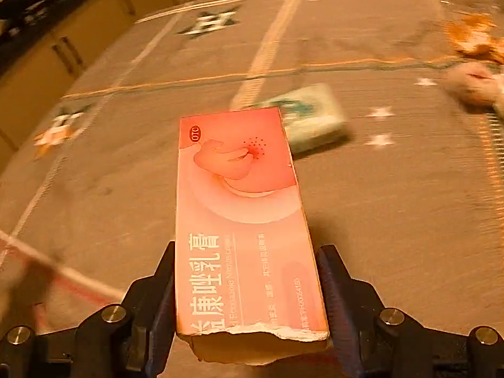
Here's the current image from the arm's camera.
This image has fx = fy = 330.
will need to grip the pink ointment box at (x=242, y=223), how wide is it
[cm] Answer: Something like 4.6 centimeters.
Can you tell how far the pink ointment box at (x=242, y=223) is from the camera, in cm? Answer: 11.4 centimeters or so.
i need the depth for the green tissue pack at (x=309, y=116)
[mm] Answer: 235 millimeters from the camera.
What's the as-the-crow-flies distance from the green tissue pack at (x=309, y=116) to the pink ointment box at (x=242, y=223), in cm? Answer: That's roughly 14.0 centimeters.
